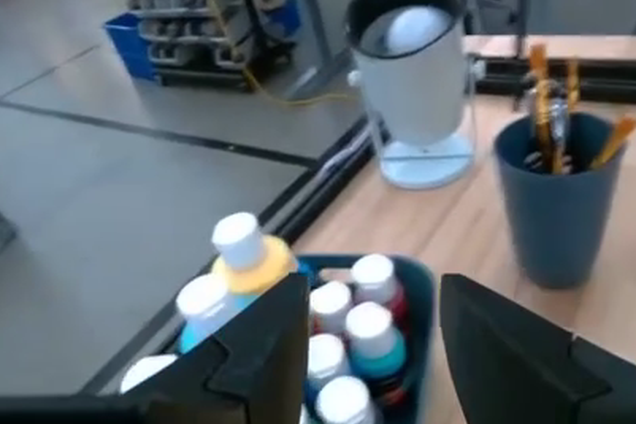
The dark blue plastic cup is located 28 cm from the end effector's fingertips.
